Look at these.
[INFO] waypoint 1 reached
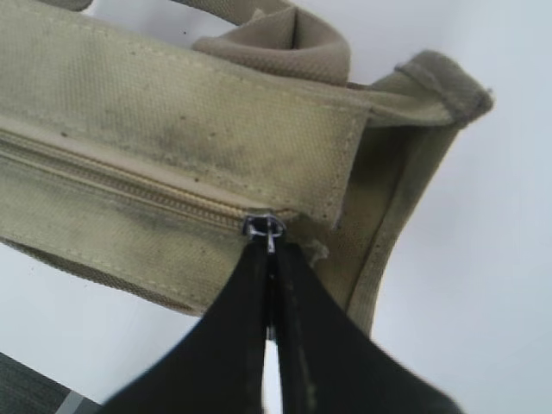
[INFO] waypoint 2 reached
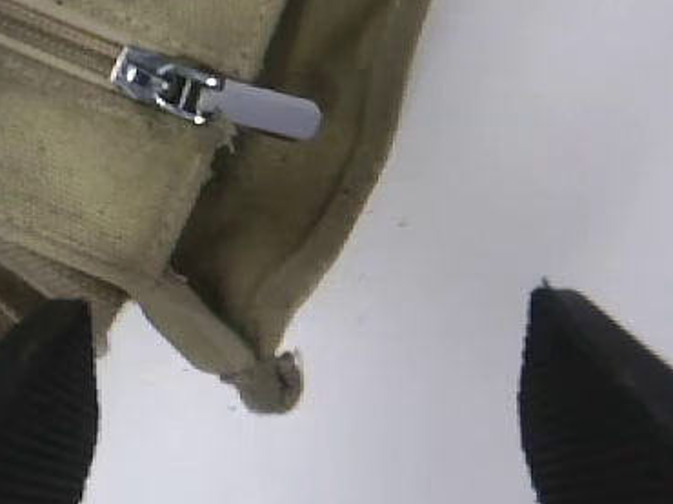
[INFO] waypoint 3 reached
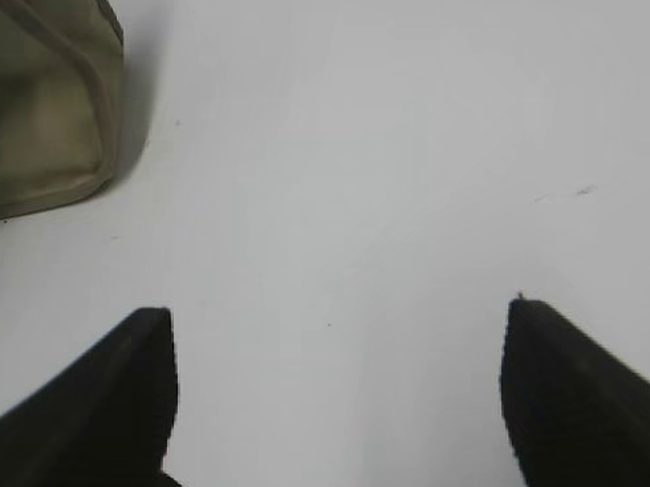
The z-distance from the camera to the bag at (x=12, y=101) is 0.400 meters.
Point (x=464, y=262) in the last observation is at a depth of 0.364 meters.
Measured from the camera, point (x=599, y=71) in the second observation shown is 0.341 meters away.
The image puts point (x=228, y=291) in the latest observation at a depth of 0.381 meters.
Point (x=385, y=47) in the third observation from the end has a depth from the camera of 0.288 meters.
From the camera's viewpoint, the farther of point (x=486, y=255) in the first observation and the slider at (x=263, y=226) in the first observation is point (x=486, y=255) in the first observation.
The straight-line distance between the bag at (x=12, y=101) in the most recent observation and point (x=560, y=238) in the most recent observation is 0.333 meters.
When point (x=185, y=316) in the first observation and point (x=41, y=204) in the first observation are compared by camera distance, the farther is point (x=185, y=316) in the first observation.
